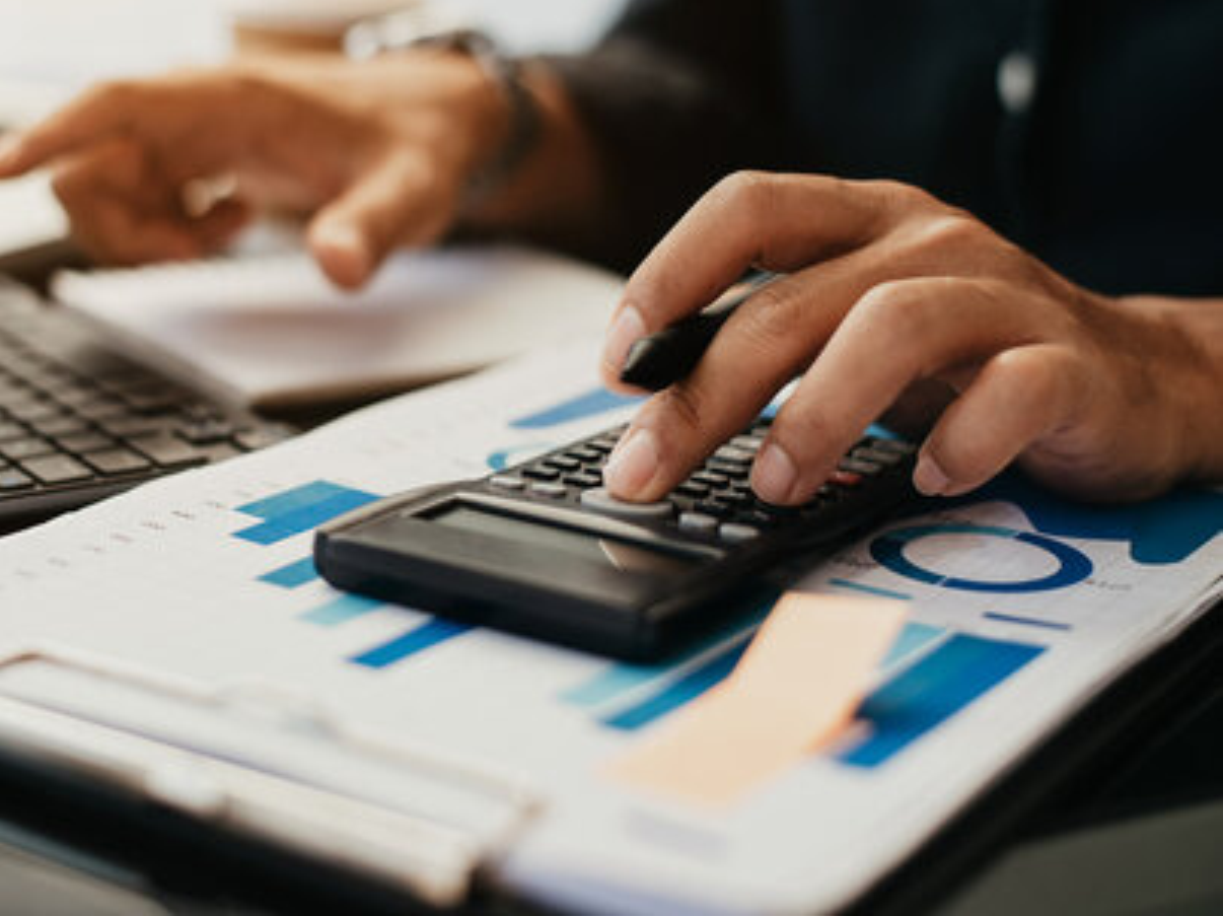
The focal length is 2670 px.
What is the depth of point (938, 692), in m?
0.484
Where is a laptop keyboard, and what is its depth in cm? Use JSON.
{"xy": [41, 394], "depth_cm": 66.9}
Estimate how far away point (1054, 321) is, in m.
0.569
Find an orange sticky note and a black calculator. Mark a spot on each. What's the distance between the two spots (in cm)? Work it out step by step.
Orange sticky note: at (768, 701), depth ≈ 47.7 cm
Black calculator: at (603, 543), depth ≈ 52.2 cm
Offset in the image plane ≈ 3.6 cm
Depth offset = 52.2 - 47.7 = 4.5 cm
Straight-line distance = √(offset in the image plane² + depth offset²) = √(3.6² + 4.5²) = 5.8 cm
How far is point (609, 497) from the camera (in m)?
0.543
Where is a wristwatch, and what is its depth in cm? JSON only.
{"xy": [488, 62], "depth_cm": 90.3}
